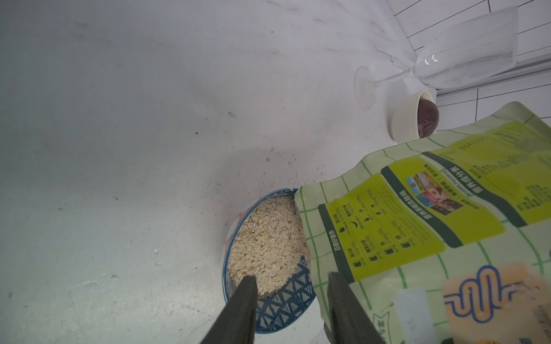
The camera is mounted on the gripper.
As shown by the wrist cam, the gripper reaches the breakfast bowl seen at <286, 304> in aim by moving down.
In this image, the depth of the oat pouch seen at <417, 223> is roughly 13.5 cm.
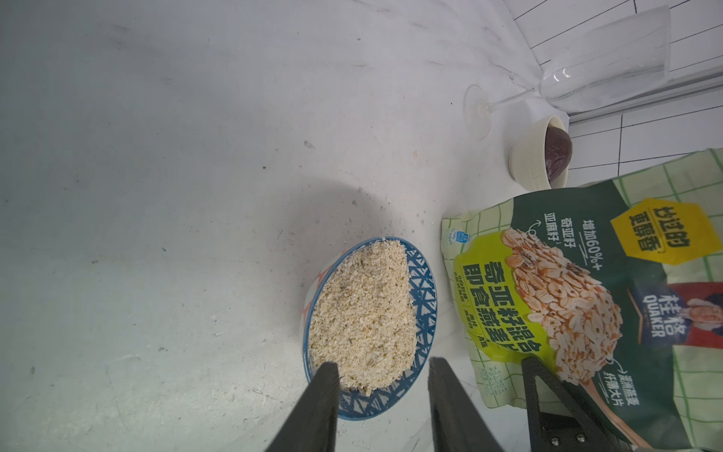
In this image, the depth of the oats seen at <364, 313> is roughly 16.9 cm.
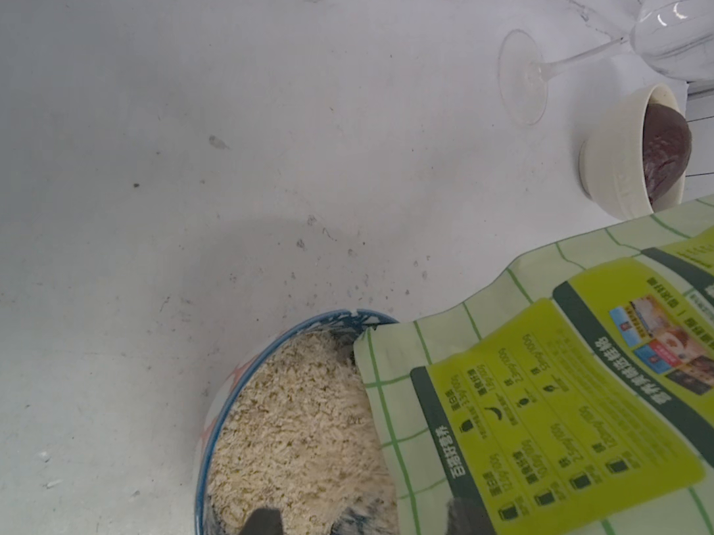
In this image, the depth of the oats seen at <294, 436> is roughly 19.7 cm.
